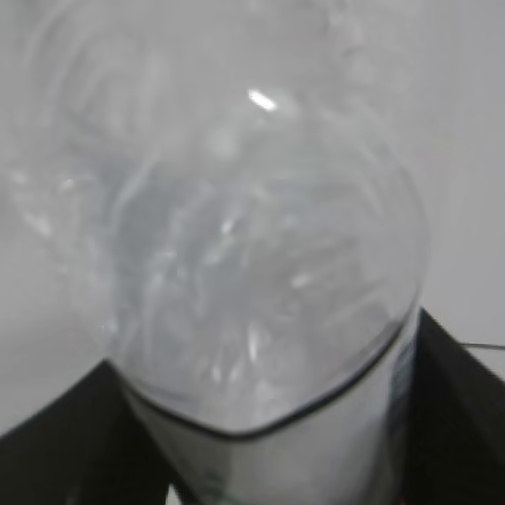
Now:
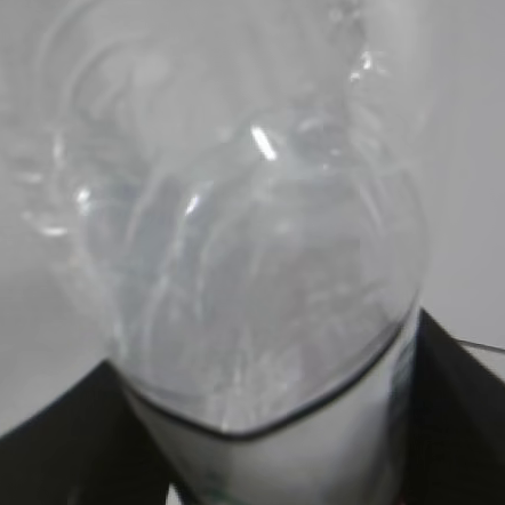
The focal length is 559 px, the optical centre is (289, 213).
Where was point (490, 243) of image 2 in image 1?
out of view
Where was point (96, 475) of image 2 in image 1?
on the gripper
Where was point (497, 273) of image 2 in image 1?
out of view
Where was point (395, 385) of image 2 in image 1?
on the gripper
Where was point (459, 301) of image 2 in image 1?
out of view
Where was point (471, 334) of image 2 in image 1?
out of view
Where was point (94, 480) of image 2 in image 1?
on the gripper
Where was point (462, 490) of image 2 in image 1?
on the gripper
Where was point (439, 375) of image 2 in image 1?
on the gripper
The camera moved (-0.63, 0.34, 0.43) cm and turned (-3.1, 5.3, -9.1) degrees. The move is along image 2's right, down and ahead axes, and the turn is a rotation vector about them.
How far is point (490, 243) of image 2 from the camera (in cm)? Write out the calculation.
In image 1: out of view, so can't triangulate
Depth ≈ 31.4 cm
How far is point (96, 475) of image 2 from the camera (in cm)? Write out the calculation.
In image 1: it moves with the camera, so can't triangulate
Depth ≈ 6.4 cm
